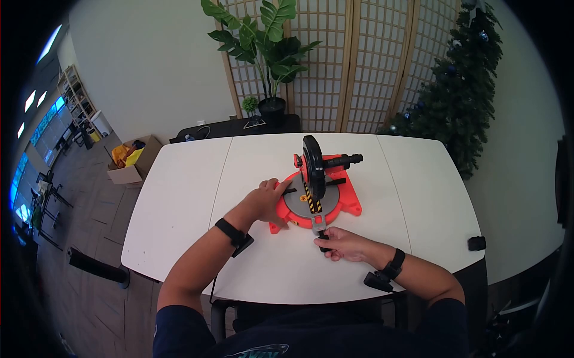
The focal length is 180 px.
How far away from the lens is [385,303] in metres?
0.515

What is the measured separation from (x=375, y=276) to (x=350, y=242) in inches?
3.99

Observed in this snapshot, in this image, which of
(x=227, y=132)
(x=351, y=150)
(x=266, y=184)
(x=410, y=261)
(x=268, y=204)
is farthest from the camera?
(x=227, y=132)

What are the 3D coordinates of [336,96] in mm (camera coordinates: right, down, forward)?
(318, -597, 1160)

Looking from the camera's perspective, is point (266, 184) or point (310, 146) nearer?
point (310, 146)

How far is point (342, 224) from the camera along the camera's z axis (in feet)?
1.638

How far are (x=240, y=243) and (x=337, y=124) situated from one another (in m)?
1.224

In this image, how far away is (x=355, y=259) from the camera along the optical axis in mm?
370

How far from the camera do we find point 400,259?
0.997ft

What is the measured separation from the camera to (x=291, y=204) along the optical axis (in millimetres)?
486

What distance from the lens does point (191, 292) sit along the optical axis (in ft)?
0.816

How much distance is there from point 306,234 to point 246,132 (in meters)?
0.914

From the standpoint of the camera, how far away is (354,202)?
481 mm

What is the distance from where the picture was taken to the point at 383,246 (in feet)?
1.090

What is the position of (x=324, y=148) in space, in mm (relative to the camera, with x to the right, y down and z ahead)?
(131, -128, 693)

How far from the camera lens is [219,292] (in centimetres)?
39.5

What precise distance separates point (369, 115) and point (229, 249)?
1332mm

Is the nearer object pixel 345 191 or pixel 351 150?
pixel 345 191

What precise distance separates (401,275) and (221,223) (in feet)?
1.300

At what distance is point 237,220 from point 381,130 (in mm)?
1247

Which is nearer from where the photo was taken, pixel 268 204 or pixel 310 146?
pixel 310 146

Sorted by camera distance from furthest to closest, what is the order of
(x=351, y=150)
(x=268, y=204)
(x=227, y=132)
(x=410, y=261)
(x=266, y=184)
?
(x=227, y=132) > (x=351, y=150) > (x=266, y=184) > (x=268, y=204) > (x=410, y=261)

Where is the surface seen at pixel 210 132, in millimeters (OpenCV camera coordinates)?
(-580, -358, 1204)
